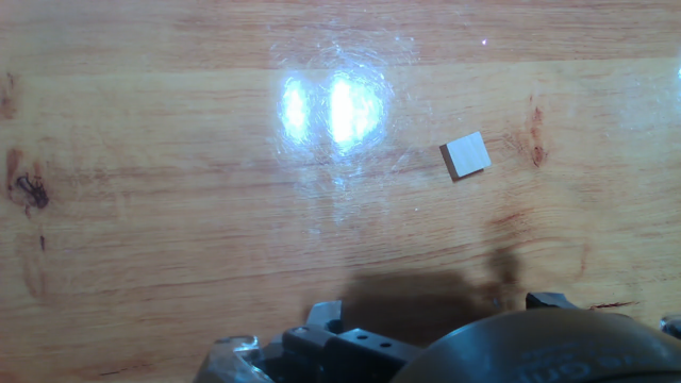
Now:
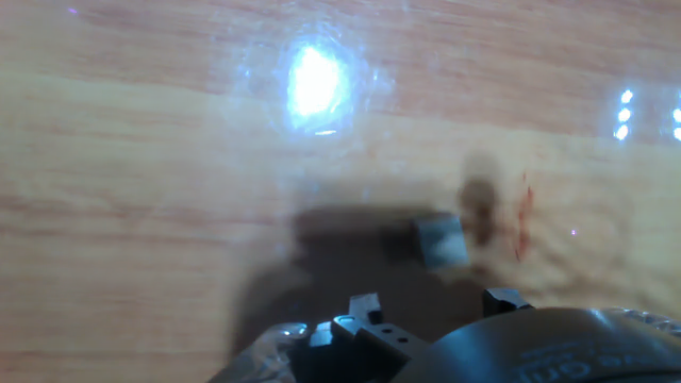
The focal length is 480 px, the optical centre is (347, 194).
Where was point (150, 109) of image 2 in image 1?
[229, 87]
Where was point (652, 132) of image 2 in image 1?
[634, 49]
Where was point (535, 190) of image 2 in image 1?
[542, 109]
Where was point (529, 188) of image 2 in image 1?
[536, 108]
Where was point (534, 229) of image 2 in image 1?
[546, 141]
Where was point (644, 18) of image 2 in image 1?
out of view
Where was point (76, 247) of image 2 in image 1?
[185, 200]
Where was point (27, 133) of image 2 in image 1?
[140, 118]
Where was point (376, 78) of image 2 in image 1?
[397, 38]
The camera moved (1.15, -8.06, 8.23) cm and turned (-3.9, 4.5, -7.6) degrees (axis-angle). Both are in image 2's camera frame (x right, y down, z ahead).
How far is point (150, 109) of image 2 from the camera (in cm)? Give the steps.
In image 1: (229, 87)
Lens distortion: small
Corrected for the turn = (229, 87) rotated by (3.9, -4.5, 7.6) degrees = (204, 31)
Disparity in y = 31 − 109 = -78 px
Pixels from centre = 31 − 194 = -163 px
Depth = (focal length × move down − pixels from centre × move ahead) ÷ disparity = (480 × (-8.06) − (-163) × 8.23) ÷ (-78) = (-3868.8 − (-1341.49)) ÷ (-78) = -2527.31 ÷ (-78) = 32.4 cm
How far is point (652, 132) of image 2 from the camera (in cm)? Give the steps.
In image 1: (634, 49)
Lens distortion: small
Corrected for the turn = (634, 49) rotated by (3.9, -4.5, 7.6) degrees = (608, 56)
Disparity in y = 56 − 132 = -76 px
Pixels from centre = 56 − 194 = -138 px
Depth = (focal length × move down − pixels from centre × move ahead) ÷ disparity = (480 × (-8.06) − (-138) × 8.23) ÷ (-76) = (-3868.8 − (-1135.74)) ÷ (-76) = -2733.06 ÷ (-76) = 36.0 cm
